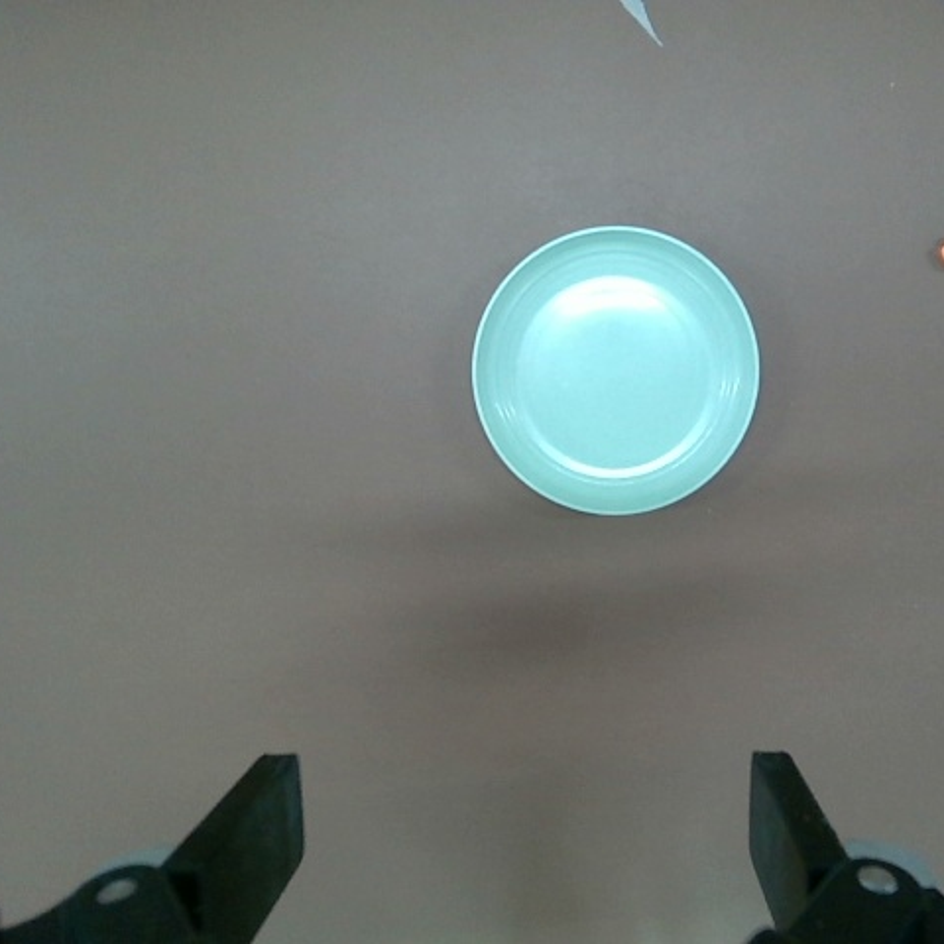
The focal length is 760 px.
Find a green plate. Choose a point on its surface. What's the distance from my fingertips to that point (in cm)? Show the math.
Where the fingertips would meet: at (528, 768), depth: about 16.4 cm
Green plate: at (614, 372), depth: about 54.1 cm
Forward = object depth - fingertip depth = 54.1 - 16.4 = 37.7 cm
Right of the fingertips: about 3.7 cm
Down from the fingertips: about -13.9 cm
Distance = sqrt(forward^2 + right^2 + down^2) = sqrt(37.7^2 + 3.7^2 + (-13.9)^2) = 40.4 cm
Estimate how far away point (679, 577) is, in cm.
57.5
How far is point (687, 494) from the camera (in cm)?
56.4
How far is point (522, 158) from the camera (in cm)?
52.2
